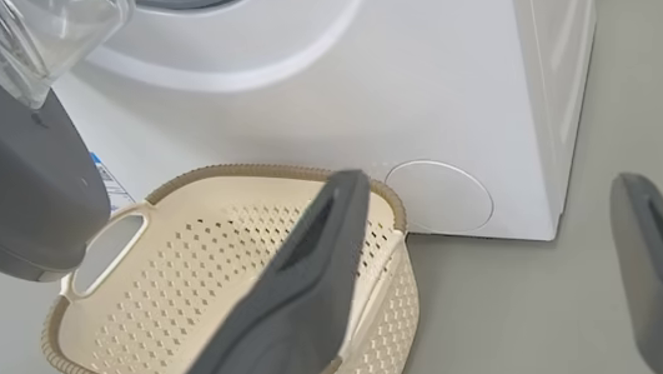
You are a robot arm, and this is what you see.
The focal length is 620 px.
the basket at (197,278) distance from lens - 0.675 m
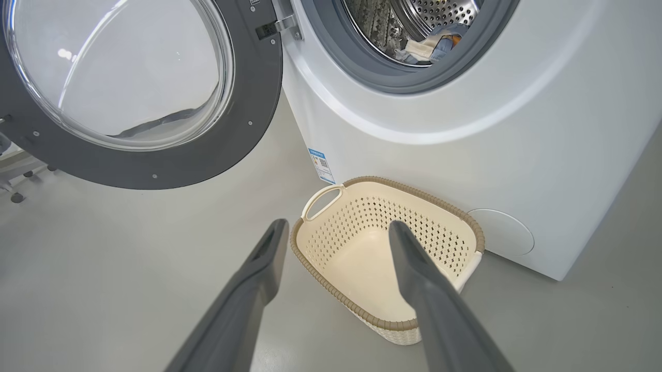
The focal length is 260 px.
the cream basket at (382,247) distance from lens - 0.530 m
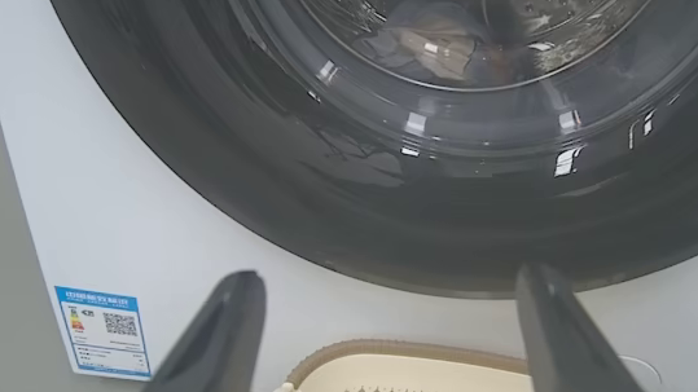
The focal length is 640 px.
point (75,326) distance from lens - 0.541 m
